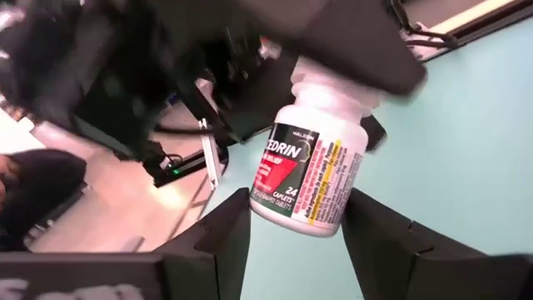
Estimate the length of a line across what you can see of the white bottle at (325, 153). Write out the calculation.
Real size ~ 3.3 cm
Edges: (270, 134), (359, 165)
Size in pixels = sqrt((359 - 270)**2 + (165 - 134)**2) = 94 px
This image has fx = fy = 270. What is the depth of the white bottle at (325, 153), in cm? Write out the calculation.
Depth = focal length * real size / size in pixels = 270 * 3.3 / 94 = 9.5 cm
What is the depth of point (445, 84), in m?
0.37
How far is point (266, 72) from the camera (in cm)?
14.5
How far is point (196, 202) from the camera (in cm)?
253.0
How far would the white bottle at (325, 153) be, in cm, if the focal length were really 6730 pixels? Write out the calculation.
Depth = focal length * real size / size in pixels = 6730 * 3.3 / 94 = 236.3 cm
